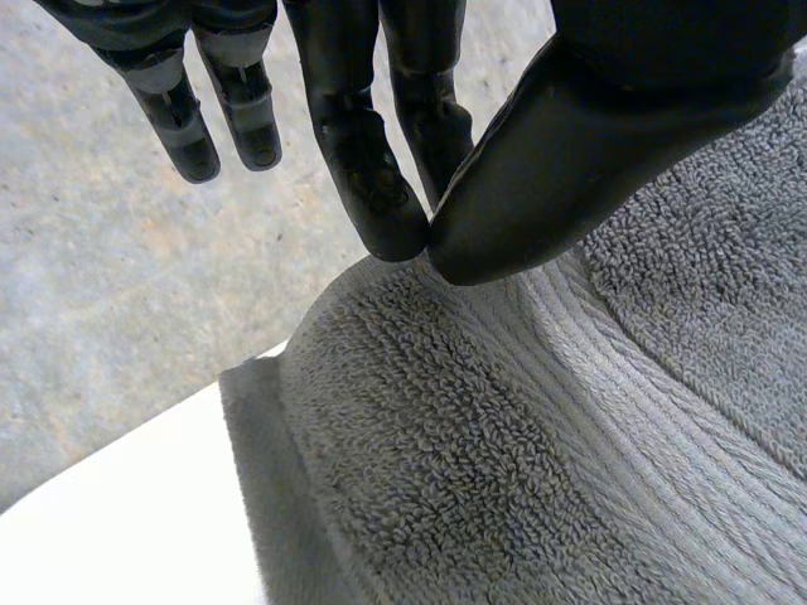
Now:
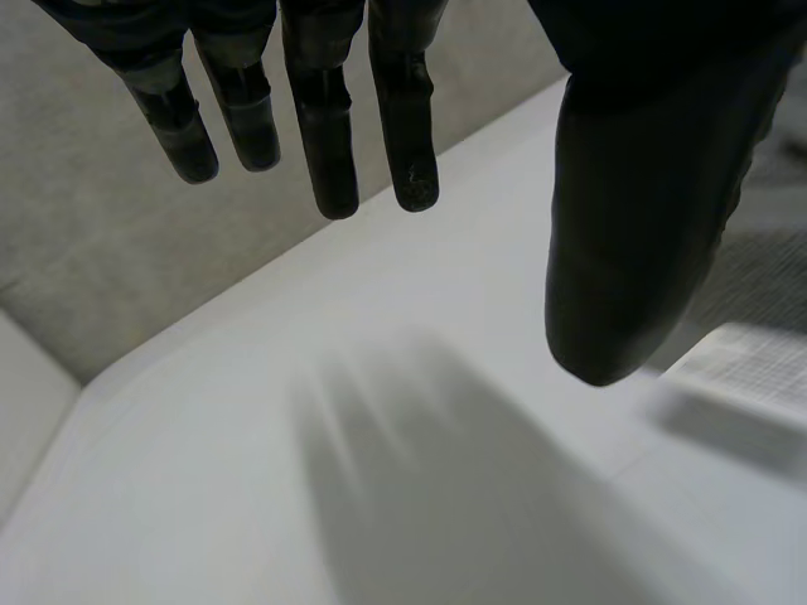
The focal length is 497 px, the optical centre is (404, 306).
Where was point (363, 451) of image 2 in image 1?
out of view
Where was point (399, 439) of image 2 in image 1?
out of view
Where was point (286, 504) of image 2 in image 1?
out of view
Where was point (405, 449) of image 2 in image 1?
out of view
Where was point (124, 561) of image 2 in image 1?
out of view
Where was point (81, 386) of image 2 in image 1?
out of view
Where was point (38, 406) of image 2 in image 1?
out of view
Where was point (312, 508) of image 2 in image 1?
out of view
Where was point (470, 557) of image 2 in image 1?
out of view
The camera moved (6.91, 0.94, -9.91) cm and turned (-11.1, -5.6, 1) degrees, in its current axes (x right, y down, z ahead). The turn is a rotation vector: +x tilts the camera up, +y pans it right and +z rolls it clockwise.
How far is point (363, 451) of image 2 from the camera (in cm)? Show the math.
Same point in image 1: out of view, so can't triangulate
Depth by eye ≈ 27.8 cm
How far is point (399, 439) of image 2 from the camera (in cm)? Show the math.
Same point in image 1: out of view, so can't triangulate
Depth by eye ≈ 27.3 cm
